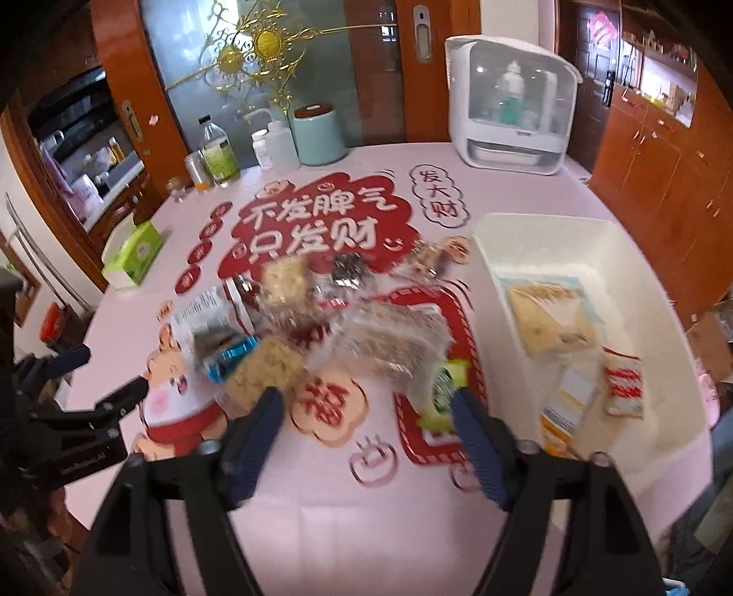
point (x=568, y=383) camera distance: 22.1 centimetres
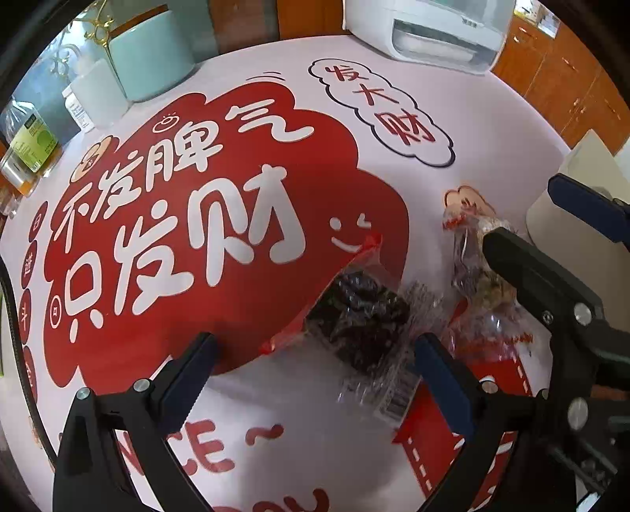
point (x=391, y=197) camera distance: 13.9 centimetres
